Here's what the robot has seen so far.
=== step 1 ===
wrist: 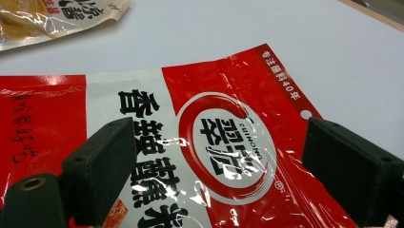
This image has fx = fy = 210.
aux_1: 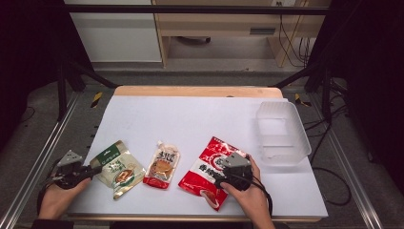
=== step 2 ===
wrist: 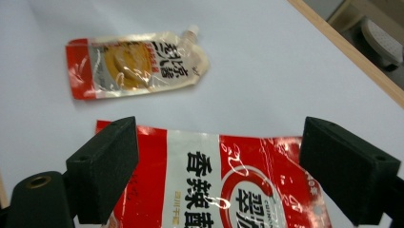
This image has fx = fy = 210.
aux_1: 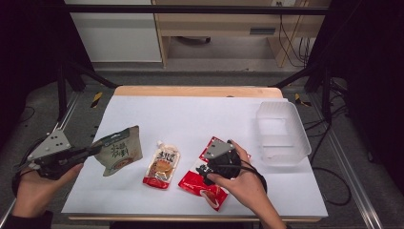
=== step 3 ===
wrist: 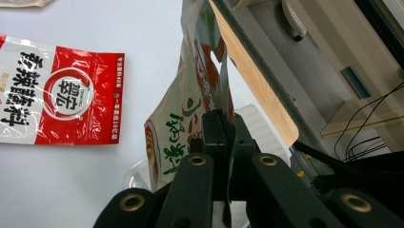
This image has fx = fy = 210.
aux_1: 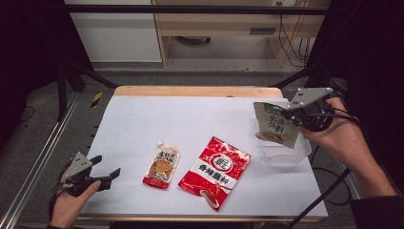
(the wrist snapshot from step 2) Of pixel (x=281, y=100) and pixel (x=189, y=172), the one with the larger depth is pixel (x=281, y=100).
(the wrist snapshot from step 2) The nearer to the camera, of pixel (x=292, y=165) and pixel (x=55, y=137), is pixel (x=55, y=137).
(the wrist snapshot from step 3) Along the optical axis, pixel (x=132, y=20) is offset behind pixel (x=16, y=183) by one hundred forty-nine millimetres.
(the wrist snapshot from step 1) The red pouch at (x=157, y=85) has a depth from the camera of one hundred sixty-two millimetres.
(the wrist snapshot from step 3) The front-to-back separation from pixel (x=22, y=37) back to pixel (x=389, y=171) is six hundred ninety millimetres.
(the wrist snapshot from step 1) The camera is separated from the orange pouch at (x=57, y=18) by one hundred seventy-three millimetres.
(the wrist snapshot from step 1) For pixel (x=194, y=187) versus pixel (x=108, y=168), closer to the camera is pixel (x=108, y=168).
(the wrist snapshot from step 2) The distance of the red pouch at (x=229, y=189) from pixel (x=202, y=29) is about two hundred thirty-five millimetres.
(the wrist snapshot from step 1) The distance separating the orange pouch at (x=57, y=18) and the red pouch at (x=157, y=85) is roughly one hundred six millimetres.
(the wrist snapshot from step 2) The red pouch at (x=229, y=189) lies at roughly two hundred one millimetres from the camera.
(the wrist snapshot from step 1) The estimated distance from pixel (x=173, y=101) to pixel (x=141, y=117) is twenty-eight millimetres.
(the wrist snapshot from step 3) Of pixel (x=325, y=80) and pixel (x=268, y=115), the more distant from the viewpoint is pixel (x=325, y=80).
